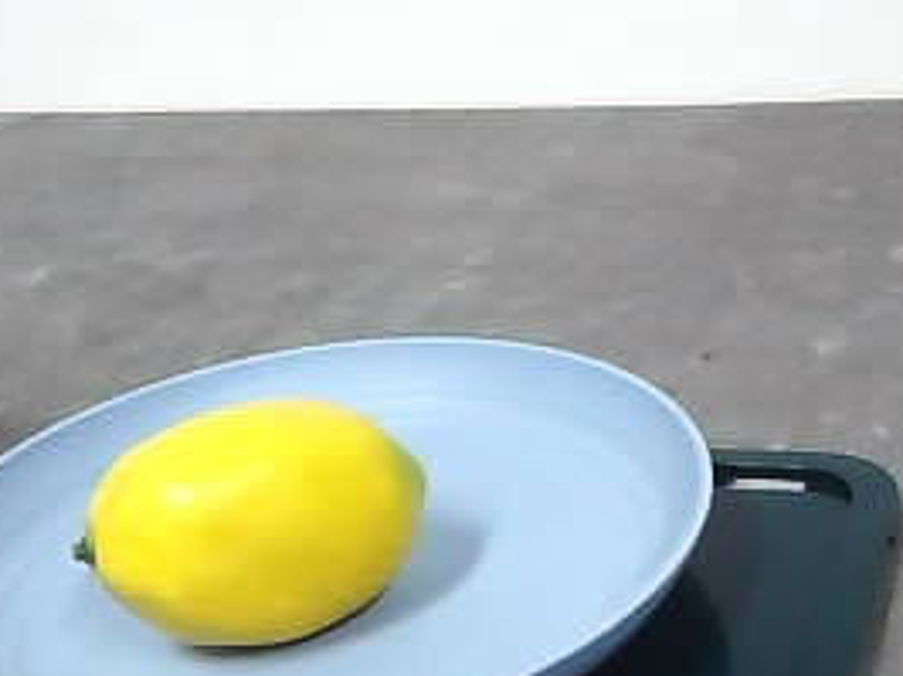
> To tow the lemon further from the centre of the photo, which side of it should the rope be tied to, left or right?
left
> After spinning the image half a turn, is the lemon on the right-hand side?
yes
